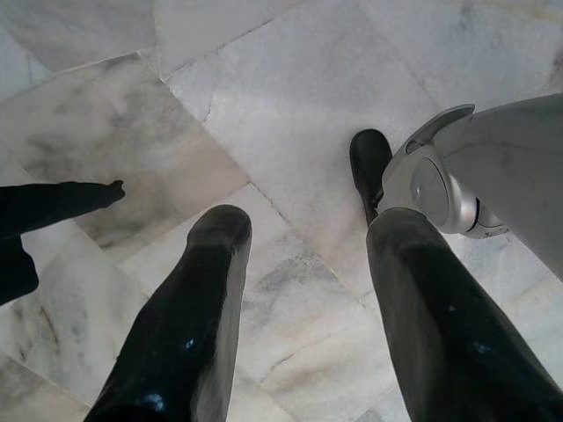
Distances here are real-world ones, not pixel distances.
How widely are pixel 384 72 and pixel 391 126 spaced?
0.086 meters

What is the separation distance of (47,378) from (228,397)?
0.869 meters

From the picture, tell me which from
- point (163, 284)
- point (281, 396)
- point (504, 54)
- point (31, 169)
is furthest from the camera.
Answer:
point (281, 396)

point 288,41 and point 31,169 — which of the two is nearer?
point 288,41

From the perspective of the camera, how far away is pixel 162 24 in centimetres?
56.4

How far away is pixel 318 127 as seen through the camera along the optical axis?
58.7cm

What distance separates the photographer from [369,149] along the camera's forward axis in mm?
565

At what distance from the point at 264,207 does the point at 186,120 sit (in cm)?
20.1

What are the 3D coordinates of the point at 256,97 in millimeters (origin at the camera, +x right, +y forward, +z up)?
(-44, 581, 194)

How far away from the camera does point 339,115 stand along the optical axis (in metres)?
0.581

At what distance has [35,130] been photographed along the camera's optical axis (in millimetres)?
616

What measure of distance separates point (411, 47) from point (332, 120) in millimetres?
167

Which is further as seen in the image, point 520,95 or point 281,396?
point 281,396

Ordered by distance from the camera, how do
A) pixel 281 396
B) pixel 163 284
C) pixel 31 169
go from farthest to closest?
pixel 281 396
pixel 31 169
pixel 163 284

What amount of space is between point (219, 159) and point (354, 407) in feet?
1.822

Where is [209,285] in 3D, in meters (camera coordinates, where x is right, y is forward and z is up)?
(-0.013, 0.065, -0.013)

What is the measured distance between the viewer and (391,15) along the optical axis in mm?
545

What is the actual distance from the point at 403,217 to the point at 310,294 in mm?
581

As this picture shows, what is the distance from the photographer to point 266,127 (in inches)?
23.25

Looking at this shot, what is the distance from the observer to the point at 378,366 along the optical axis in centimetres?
68.1

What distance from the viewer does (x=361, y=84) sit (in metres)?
0.569

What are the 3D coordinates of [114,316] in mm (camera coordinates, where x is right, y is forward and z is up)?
(-330, 687, -200)

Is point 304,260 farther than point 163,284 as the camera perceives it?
Yes
